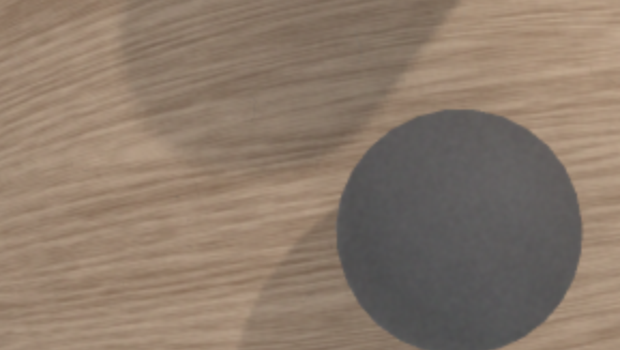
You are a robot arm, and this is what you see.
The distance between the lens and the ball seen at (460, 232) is 11.8 cm.
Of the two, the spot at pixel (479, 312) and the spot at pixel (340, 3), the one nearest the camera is the spot at pixel (479, 312).
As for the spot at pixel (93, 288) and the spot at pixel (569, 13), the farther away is the spot at pixel (93, 288).
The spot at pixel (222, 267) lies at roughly 20.1 cm from the camera.
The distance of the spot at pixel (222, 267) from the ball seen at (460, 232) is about 10.7 cm.
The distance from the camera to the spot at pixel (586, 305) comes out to 17.7 cm.
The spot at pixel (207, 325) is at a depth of 20.5 cm.
